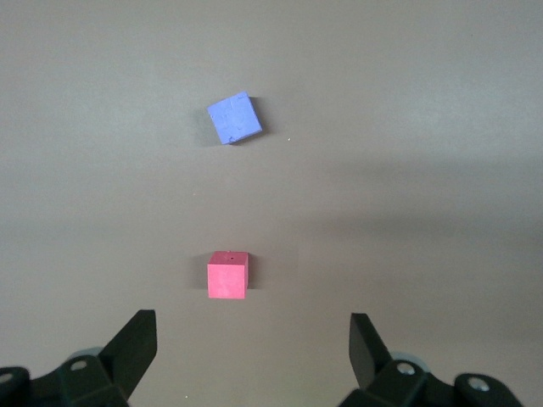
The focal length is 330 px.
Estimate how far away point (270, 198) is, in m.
0.557
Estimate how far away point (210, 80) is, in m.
0.520
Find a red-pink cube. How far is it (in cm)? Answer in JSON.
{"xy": [227, 275], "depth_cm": 52.3}
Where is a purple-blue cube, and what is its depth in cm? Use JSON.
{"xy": [235, 117], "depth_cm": 47.5}
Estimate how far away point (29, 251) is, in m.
0.580
